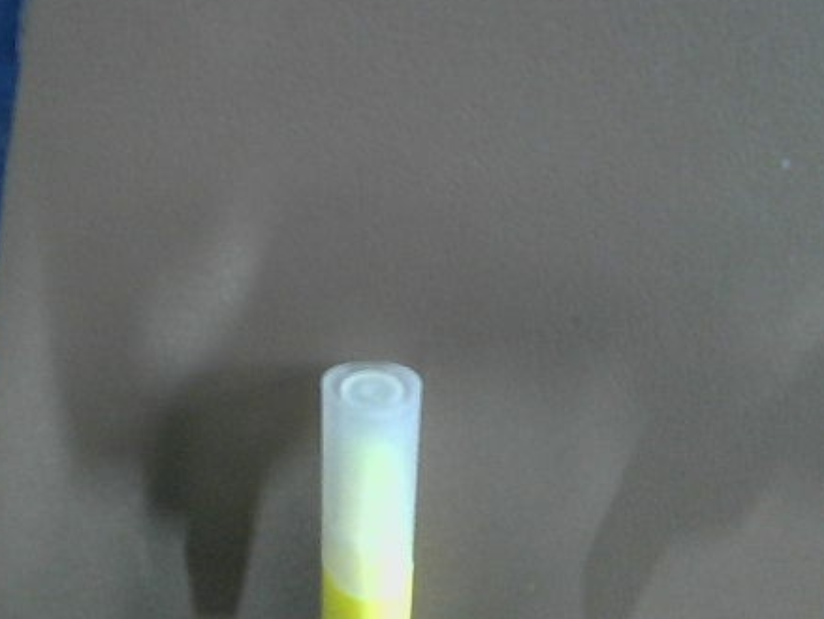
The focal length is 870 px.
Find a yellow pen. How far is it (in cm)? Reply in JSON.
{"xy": [369, 531], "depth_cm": 14.3}
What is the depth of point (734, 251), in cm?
13.4
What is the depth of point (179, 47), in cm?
12.6
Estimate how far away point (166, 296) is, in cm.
14.0
